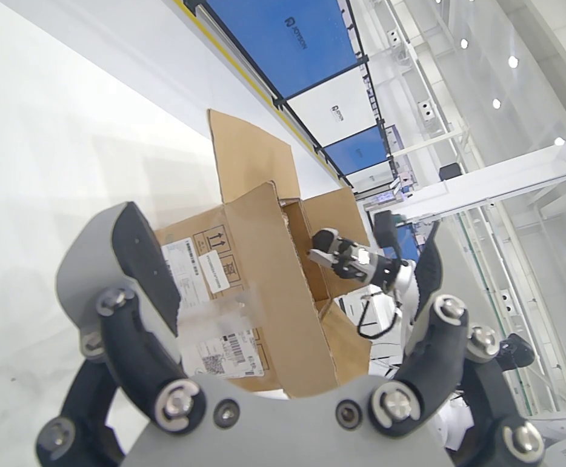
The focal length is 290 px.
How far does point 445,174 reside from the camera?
574.9cm

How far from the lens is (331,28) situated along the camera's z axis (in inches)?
96.85

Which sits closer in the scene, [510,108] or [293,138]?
[293,138]

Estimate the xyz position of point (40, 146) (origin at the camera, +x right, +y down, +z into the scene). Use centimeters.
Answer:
(-28.8, -10.2, 32.8)

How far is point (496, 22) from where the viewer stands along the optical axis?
4.539 m

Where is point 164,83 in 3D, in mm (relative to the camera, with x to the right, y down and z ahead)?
(-702, -886, 1632)

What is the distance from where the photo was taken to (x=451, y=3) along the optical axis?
17.622 feet

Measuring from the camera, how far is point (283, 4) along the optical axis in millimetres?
2186

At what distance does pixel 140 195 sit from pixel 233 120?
0.615 feet

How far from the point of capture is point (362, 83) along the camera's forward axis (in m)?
3.191

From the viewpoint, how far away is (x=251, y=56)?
265.0 cm

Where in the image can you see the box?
[257, 253]

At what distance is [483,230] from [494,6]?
14.610 ft

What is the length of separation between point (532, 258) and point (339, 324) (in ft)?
23.809

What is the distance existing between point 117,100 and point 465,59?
7.606 m

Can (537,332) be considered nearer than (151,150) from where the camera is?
No

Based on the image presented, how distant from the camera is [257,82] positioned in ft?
9.844

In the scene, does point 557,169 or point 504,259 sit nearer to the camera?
point 557,169
